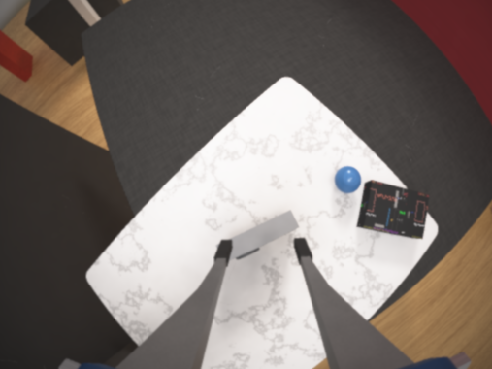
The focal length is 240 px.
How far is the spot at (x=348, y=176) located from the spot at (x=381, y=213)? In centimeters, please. 7.9 centimeters
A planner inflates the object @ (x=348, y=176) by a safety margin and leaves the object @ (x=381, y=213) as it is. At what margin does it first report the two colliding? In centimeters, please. 1.4 centimeters
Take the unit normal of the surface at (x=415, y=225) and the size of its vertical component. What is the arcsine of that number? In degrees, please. 90°
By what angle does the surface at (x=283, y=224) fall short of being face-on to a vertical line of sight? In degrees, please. 0°
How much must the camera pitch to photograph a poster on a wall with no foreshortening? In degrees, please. 80°
